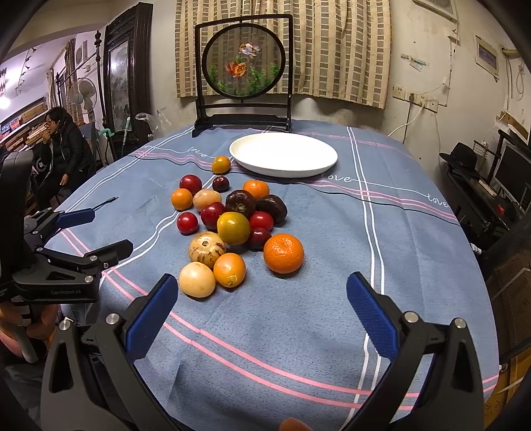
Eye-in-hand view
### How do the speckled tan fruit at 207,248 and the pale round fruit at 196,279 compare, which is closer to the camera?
the pale round fruit

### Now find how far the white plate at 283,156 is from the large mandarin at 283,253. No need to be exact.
34 centimetres

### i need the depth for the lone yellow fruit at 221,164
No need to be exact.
42 centimetres

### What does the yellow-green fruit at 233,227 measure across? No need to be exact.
4 centimetres

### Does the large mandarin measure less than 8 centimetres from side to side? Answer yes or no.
yes

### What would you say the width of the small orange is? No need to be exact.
4 centimetres

